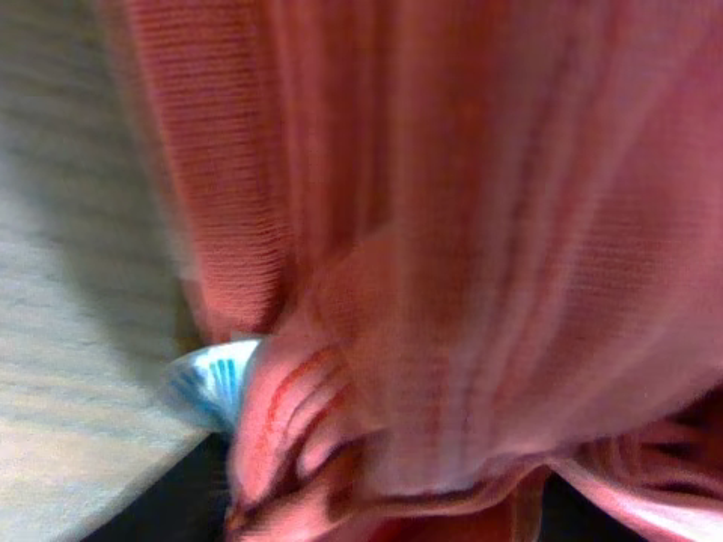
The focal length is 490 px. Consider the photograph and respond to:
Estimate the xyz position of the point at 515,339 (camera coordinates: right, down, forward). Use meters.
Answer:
(0.020, 0.009, 0.064)

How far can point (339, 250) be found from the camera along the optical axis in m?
0.063

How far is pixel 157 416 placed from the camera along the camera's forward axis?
9.0 centimetres

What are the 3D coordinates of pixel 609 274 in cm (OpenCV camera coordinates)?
(3.1, 0.0, 6.1)

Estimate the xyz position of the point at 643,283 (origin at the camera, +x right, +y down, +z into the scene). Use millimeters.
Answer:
(36, 2, 62)

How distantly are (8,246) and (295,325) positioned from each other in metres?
0.040

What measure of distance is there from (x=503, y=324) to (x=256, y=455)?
4.3cm

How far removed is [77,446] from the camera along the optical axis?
0.093 metres

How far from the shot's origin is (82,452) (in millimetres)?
94

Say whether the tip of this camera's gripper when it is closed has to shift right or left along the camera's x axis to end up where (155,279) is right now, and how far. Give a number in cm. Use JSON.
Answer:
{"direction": "left", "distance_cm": 2.8}

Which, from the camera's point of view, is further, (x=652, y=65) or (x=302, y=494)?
(x=302, y=494)

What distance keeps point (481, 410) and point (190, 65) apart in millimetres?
57

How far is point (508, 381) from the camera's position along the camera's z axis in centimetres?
6.8

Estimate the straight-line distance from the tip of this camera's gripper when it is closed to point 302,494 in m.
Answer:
0.019

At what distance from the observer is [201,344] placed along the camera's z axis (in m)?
0.079

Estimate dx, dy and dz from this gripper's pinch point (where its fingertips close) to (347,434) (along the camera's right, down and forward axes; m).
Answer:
(0.000, -0.009, -0.020)

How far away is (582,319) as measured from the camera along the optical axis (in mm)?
64

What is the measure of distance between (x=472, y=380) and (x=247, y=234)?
0.117ft

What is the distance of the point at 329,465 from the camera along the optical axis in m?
0.077

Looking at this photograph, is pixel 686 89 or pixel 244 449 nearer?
pixel 686 89

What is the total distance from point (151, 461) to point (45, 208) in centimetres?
5.9

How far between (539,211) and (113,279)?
0.058m

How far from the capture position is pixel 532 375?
68mm

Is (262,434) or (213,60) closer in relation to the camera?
(213,60)
